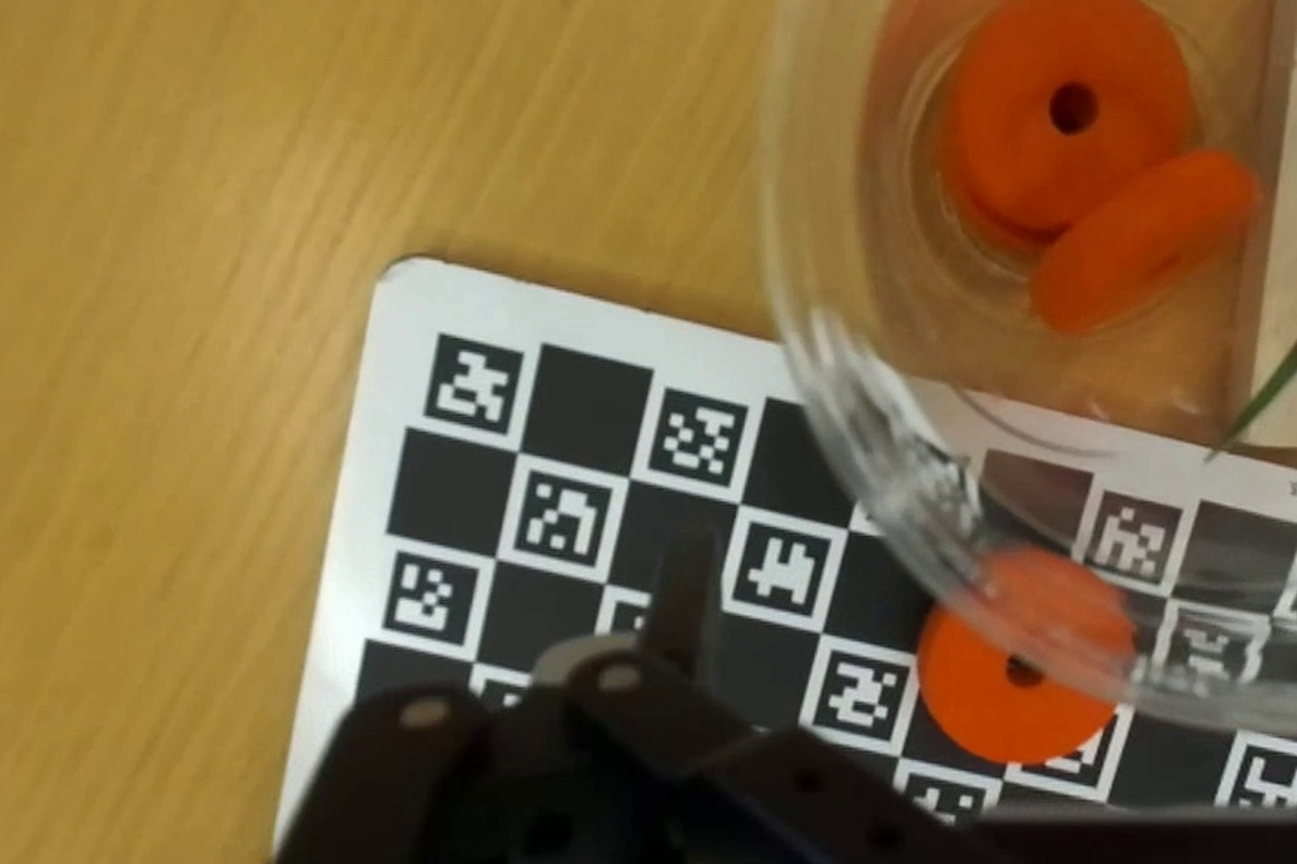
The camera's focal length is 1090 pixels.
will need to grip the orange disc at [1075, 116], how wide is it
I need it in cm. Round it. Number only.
4

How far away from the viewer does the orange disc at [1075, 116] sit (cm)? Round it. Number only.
17

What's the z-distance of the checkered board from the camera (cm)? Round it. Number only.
19

